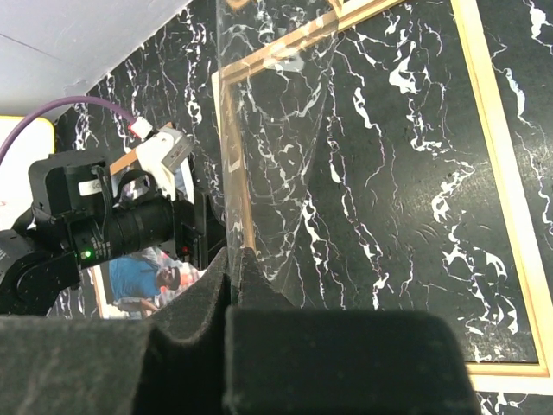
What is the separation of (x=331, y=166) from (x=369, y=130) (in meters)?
0.061

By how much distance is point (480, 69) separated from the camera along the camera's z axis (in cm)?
38.9

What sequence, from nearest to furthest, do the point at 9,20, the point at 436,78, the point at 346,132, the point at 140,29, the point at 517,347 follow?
the point at 517,347 < the point at 436,78 < the point at 346,132 < the point at 9,20 < the point at 140,29

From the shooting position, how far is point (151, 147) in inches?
15.66

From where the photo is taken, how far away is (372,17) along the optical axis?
0.448 meters

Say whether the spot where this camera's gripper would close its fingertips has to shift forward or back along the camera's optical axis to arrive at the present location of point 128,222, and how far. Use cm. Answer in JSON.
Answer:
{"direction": "forward", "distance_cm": 24.8}

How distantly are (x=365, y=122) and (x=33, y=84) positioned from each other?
0.648 m

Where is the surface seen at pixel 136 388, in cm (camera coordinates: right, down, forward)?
(-1.3, 1.7, 3.4)

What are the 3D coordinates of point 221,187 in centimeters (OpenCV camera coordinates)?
(-8.3, -3.0, 55.8)

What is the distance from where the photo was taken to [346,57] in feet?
1.523

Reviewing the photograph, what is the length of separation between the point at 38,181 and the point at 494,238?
17.25 inches

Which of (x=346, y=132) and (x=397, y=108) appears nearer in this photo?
(x=397, y=108)

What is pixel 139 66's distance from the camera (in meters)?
0.670

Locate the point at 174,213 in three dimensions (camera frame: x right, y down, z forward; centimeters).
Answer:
(-11.7, 0.7, 41.9)

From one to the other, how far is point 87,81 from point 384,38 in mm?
589

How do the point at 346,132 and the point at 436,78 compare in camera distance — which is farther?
the point at 346,132

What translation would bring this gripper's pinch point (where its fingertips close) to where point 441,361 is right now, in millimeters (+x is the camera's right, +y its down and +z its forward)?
(30, -6, -117)

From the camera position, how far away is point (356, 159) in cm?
45.4

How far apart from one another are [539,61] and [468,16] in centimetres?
8.3

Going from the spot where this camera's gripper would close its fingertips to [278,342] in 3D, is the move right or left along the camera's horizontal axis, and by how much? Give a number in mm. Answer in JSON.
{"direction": "right", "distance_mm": 17}

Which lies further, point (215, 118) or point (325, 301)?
point (215, 118)

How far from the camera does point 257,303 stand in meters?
0.087

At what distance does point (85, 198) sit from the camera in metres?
0.352

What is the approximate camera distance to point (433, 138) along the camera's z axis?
410 millimetres

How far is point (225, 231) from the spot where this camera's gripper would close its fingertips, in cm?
32.7

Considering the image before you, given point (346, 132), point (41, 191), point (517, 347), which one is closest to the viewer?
point (41, 191)

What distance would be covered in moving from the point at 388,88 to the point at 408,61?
0.034 m
